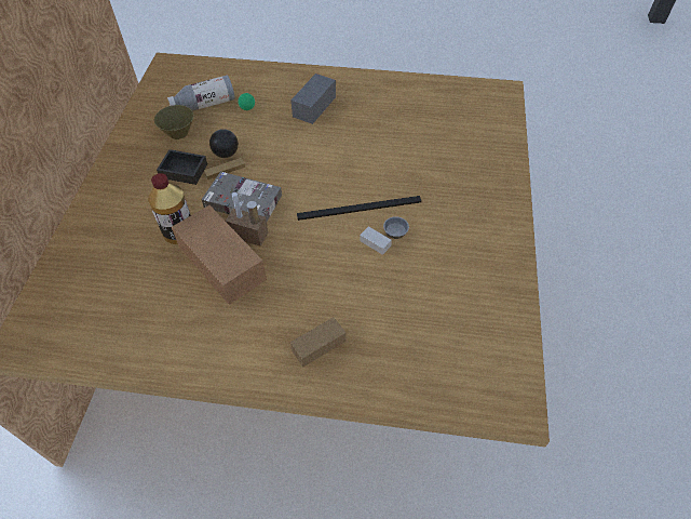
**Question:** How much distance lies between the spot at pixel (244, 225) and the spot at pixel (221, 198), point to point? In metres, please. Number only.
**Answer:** 0.12

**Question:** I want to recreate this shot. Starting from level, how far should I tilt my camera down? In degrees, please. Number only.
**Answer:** 53

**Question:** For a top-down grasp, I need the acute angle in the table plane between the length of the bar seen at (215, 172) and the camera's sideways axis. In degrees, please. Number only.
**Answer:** 27

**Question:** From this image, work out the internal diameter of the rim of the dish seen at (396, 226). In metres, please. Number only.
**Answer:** 0.05

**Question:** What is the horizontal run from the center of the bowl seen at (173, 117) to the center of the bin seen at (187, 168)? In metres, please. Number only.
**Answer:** 0.14

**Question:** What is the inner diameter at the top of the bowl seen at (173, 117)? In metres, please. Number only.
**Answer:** 0.09

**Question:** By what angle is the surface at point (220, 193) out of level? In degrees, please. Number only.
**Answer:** 0

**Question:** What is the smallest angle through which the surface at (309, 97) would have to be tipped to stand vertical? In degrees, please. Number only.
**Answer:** 89

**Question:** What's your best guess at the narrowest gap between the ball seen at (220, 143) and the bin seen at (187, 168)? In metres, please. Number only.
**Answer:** 0.02

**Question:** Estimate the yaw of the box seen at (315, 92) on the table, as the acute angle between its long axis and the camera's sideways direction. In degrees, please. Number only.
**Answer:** 62

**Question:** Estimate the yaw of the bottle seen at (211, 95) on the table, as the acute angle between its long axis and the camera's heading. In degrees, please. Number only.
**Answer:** 67

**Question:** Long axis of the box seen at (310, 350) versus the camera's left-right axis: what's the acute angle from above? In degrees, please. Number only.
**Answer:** 34

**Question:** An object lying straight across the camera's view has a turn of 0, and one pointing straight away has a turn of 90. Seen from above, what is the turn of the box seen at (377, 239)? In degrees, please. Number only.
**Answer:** 38

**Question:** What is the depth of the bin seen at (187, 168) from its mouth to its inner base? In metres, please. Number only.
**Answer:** 0.02

